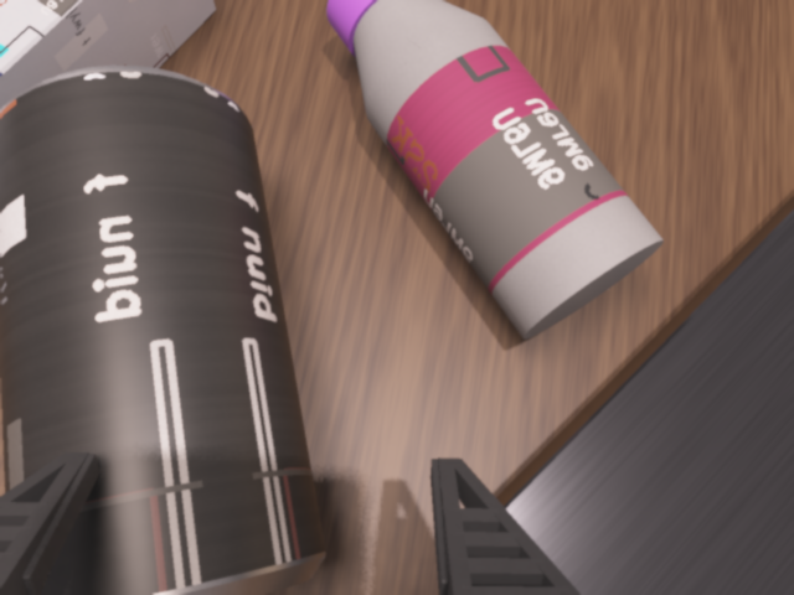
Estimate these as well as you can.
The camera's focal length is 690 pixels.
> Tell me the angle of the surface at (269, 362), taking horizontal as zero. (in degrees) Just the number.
63
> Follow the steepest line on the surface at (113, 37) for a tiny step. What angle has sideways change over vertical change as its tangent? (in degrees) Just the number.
0
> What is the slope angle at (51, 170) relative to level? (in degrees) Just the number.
15
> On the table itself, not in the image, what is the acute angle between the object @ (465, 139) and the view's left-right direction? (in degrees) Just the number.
57
